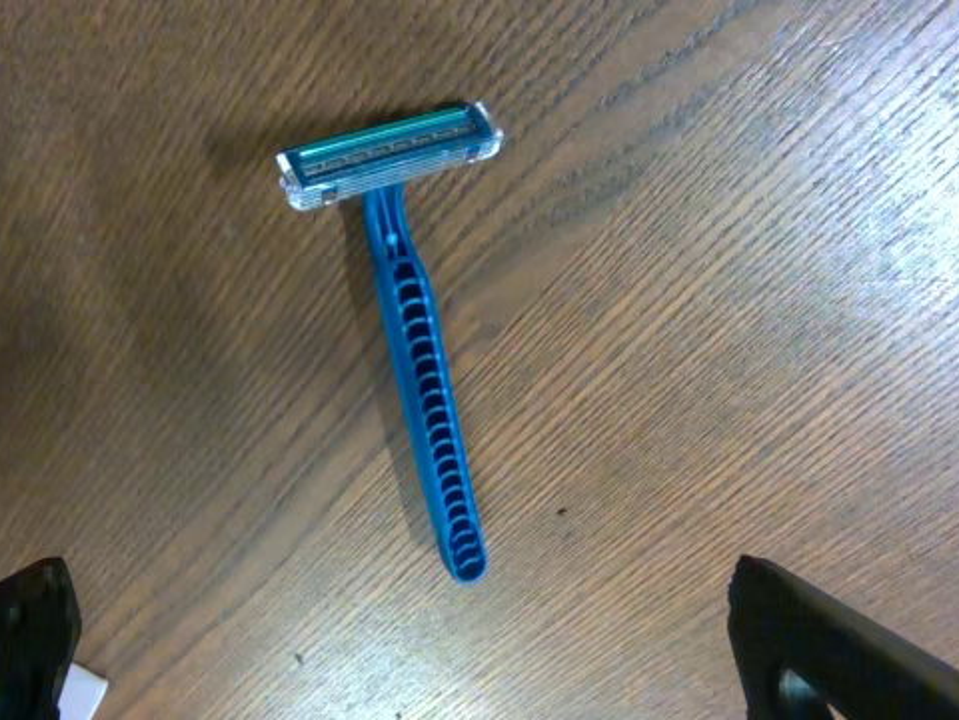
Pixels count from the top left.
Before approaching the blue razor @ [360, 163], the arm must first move 1 centimetre left and 5 centimetres up.
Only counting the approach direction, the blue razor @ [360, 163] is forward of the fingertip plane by 5 centimetres.
